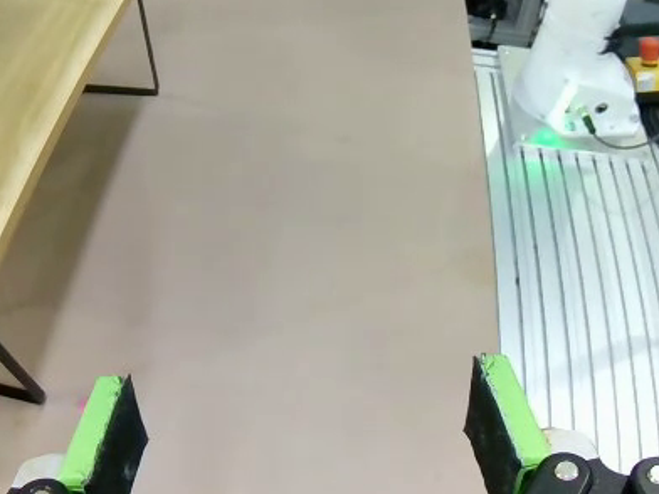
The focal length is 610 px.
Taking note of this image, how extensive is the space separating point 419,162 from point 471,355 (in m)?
0.23

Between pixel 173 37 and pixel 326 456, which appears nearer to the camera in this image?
pixel 326 456

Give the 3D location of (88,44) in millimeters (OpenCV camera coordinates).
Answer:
(-222, -187, 513)

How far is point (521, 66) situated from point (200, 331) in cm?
73.8

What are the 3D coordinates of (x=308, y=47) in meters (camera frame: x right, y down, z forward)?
(-0.025, -0.260, 0.772)

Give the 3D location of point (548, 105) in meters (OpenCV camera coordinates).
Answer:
(0.342, -0.212, 0.886)

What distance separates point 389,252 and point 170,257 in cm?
21.3

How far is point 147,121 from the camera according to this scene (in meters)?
0.68

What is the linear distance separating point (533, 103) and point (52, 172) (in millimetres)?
702

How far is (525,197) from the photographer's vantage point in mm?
841

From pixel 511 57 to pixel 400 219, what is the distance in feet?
1.78

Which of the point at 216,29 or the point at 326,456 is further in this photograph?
the point at 216,29

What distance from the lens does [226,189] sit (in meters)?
0.63

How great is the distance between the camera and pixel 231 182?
637 millimetres

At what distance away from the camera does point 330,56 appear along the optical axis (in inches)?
29.98

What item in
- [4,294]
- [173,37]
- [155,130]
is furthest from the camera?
[173,37]

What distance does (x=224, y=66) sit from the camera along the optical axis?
0.74 metres

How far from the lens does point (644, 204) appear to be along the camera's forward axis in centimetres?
84.4

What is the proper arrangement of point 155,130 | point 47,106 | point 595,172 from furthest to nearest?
point 595,172
point 155,130
point 47,106

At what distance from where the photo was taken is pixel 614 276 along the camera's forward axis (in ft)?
2.53

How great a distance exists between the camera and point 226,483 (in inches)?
18.24

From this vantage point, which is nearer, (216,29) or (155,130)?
(155,130)

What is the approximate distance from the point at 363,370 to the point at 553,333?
12.35 inches
